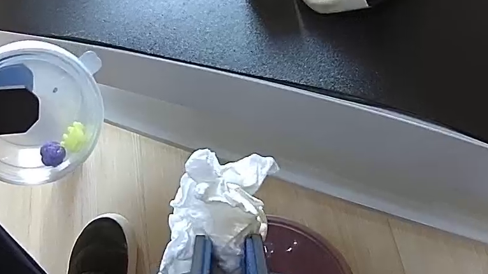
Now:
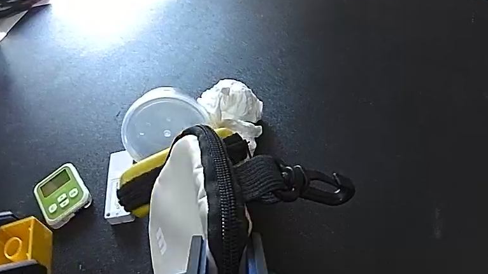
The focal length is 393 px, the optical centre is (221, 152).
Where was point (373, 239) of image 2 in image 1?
out of view
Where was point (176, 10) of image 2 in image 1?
out of view
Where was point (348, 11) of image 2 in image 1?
out of view
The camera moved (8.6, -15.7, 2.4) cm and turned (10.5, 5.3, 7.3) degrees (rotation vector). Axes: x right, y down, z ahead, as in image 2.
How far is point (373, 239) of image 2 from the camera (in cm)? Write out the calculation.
Same point in image 1: out of view, so can't triangulate
Estimated depth ≈ 21.4 cm
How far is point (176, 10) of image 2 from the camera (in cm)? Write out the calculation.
Same point in image 1: out of view, so can't triangulate
Estimated depth ≈ 42.0 cm
